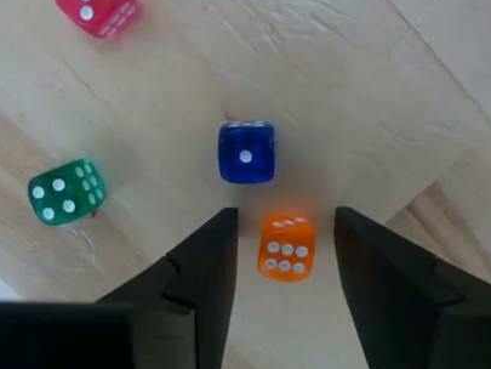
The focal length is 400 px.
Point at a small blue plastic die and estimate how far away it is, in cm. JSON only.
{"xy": [245, 137], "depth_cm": 9.5}
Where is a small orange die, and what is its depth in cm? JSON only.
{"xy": [286, 253], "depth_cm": 9.9}
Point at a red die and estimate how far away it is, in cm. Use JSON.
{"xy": [100, 6], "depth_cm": 8.9}
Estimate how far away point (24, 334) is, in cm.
3.6
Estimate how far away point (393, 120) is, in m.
0.104
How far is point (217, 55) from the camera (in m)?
0.103
